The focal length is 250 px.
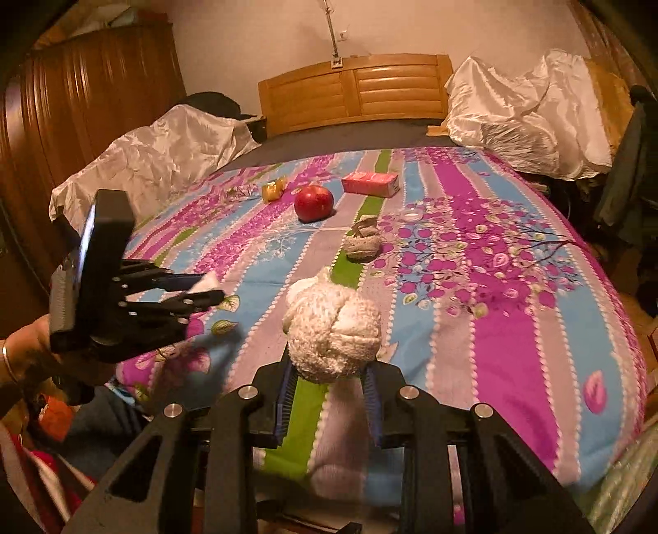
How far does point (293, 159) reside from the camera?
1038 millimetres

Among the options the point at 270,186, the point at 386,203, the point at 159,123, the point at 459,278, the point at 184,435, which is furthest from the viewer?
the point at 159,123

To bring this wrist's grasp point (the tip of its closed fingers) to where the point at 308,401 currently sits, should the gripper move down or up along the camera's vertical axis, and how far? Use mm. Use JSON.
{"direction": "down", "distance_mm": 71}

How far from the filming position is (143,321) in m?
0.15

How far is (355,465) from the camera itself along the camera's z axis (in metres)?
0.16

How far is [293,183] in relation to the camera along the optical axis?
72.6cm

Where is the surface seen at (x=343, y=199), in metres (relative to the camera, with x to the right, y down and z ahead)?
(0.035, -0.185, 0.564)

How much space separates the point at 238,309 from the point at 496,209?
0.48 metres

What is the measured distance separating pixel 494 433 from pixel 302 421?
0.566ft

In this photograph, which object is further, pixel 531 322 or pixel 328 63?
pixel 328 63

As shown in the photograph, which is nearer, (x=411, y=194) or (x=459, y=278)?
(x=459, y=278)

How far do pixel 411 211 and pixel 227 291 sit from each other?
351 mm

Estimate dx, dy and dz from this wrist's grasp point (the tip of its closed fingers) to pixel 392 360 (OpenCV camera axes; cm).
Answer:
(5.8, 3.8, 9.1)

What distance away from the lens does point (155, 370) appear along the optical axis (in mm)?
251

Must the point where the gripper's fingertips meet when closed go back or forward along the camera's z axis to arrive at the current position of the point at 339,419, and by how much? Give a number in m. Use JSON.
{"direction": "forward", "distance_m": 0.058}

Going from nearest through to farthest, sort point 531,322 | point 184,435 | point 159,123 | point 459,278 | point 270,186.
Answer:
point 184,435
point 531,322
point 459,278
point 270,186
point 159,123

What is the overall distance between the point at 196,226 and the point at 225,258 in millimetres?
277

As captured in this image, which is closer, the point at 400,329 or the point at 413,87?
the point at 400,329

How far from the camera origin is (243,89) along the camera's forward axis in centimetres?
164.1

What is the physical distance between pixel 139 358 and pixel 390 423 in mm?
347

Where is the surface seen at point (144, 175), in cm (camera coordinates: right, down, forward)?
(-107.6, -61.6, 110.1)

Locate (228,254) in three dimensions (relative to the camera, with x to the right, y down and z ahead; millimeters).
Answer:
(-187, -48, 444)

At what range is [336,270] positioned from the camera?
1.146ft

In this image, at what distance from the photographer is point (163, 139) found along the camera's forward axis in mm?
1266

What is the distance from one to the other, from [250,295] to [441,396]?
0.27 meters

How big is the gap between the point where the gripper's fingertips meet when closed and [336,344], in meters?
0.04

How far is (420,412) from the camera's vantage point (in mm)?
68
